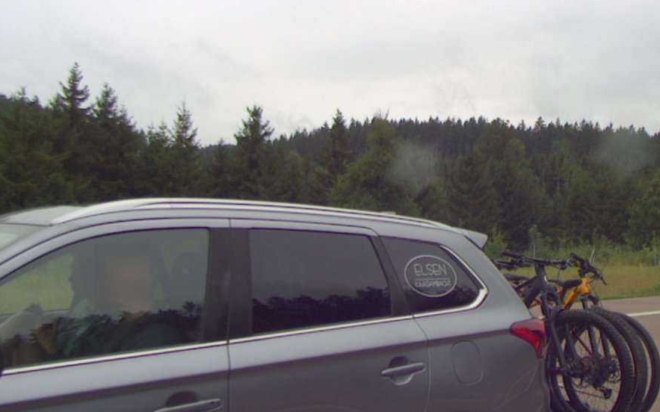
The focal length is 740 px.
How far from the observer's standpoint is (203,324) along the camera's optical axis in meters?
3.83

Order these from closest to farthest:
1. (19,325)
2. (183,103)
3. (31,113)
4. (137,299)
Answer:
1. (19,325)
2. (137,299)
3. (31,113)
4. (183,103)

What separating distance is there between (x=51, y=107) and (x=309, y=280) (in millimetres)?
50804

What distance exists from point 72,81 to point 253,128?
14.2 m

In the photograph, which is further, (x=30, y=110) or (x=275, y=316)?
(x=30, y=110)

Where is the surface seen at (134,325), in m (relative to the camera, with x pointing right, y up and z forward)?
(-1.03, -0.62, 4.04)

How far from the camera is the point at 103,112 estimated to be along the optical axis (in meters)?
55.2

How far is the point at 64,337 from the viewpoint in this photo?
10.1ft

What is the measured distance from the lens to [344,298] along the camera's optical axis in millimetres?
3450

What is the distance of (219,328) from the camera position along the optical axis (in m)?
4.13

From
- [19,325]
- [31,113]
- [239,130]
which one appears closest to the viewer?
[19,325]

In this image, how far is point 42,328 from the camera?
3167 mm

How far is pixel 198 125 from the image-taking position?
56628 mm

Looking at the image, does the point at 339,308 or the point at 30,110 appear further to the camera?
the point at 30,110

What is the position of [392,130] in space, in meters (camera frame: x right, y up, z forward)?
(4.31, 4.95, 50.62)

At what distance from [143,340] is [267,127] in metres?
57.4

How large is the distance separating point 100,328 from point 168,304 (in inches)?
44.9

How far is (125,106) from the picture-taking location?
5419cm

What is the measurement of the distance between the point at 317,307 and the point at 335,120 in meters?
60.1

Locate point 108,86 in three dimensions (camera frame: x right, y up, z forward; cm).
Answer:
(-1571, 814, 5542)

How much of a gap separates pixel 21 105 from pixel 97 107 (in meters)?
5.07

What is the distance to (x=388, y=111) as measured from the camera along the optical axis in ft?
166

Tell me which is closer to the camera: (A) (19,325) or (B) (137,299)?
(A) (19,325)
